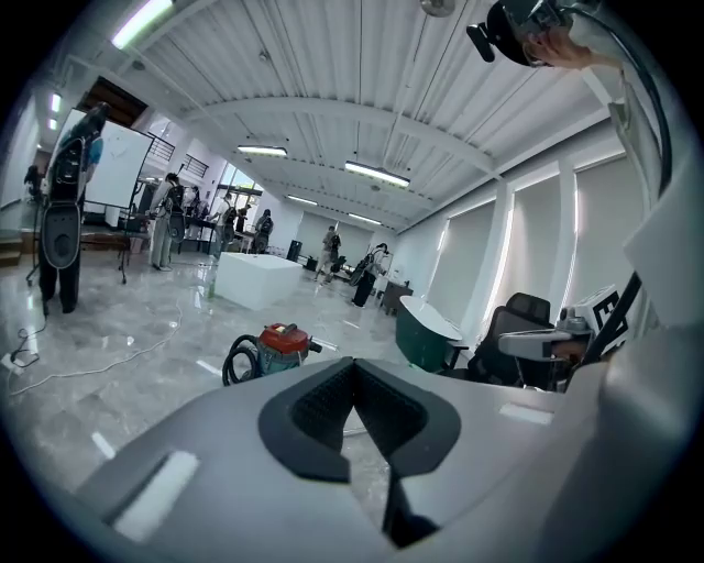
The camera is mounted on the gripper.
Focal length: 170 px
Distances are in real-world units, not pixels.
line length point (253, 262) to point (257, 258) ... 0.4 metres
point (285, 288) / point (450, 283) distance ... 3.0 metres
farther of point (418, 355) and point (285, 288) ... point (285, 288)
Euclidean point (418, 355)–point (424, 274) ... 2.4 metres
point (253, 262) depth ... 2.0 metres
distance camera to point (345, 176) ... 3.6 metres
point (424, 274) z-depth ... 3.8 metres
